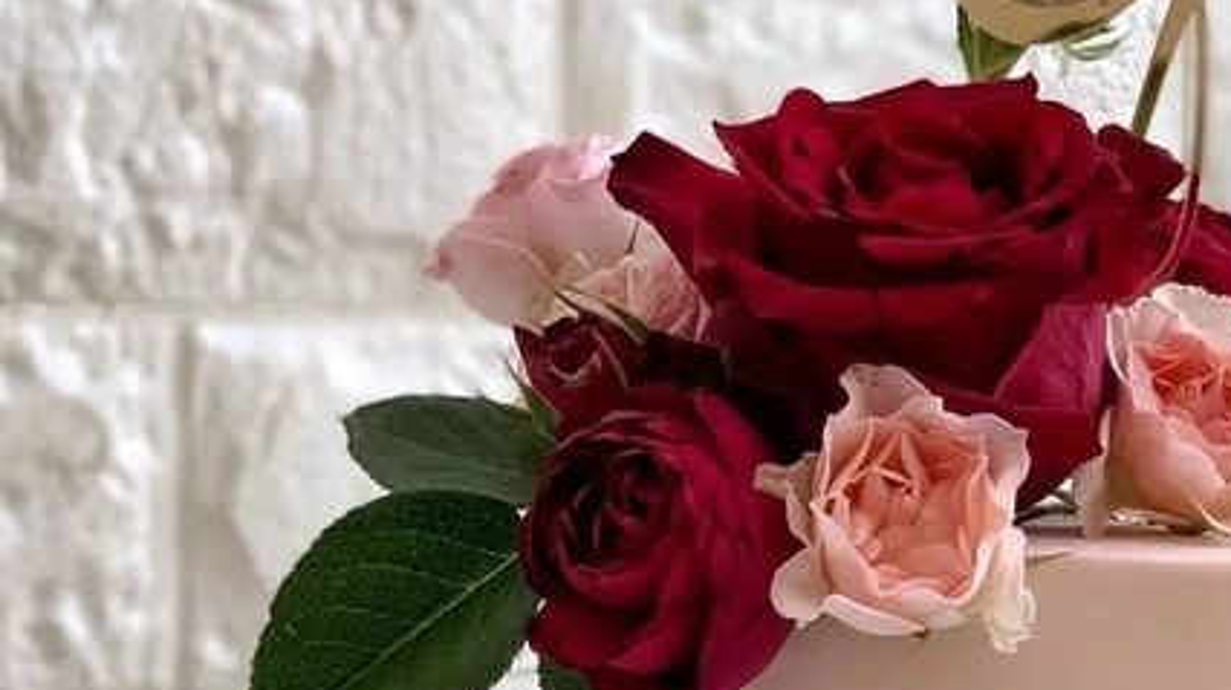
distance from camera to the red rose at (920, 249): 76.6 centimetres
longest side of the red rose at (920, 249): 8.7 centimetres
